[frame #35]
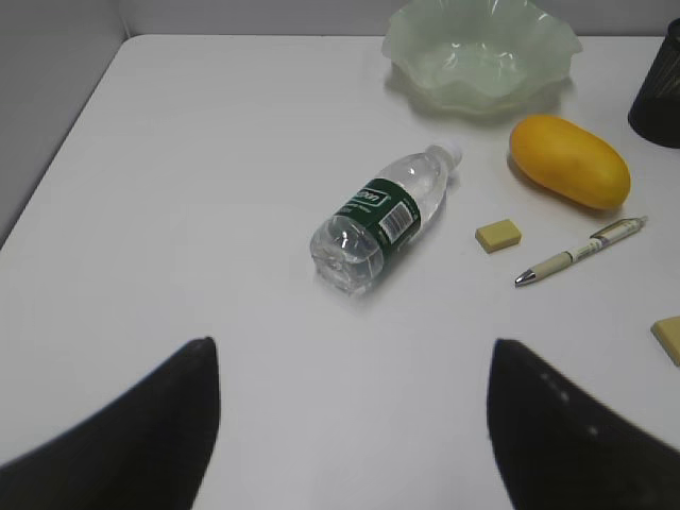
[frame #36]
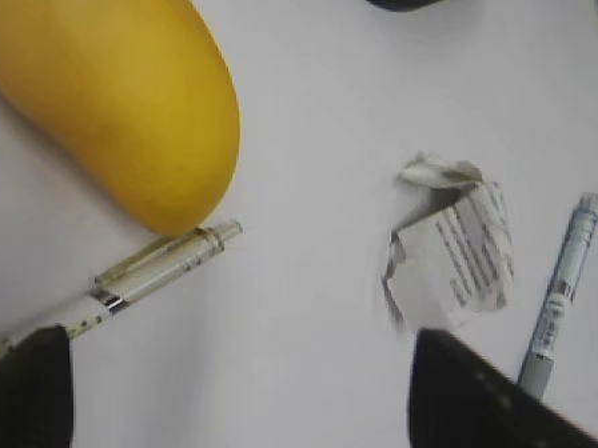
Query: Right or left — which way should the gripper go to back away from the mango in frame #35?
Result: left
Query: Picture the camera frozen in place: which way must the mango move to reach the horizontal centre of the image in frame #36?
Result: right
